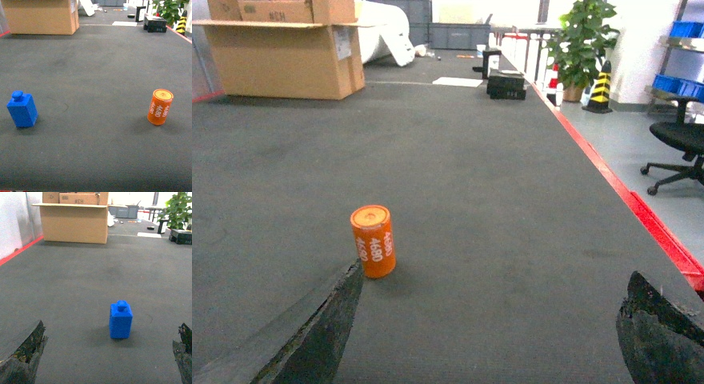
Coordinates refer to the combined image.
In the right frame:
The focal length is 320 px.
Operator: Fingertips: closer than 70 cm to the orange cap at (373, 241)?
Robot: Yes.
